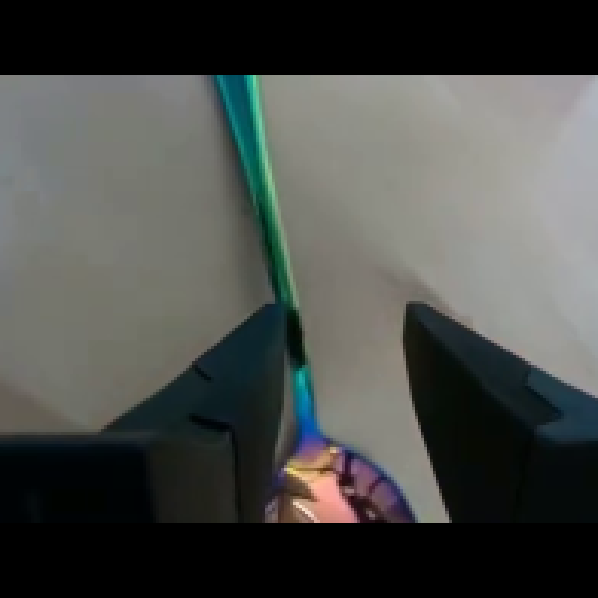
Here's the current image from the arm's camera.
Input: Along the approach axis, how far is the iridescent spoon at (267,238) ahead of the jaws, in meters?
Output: 0.020m
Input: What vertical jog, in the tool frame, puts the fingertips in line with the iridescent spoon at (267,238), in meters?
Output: 0.014m up
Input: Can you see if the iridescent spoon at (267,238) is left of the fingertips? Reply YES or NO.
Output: YES
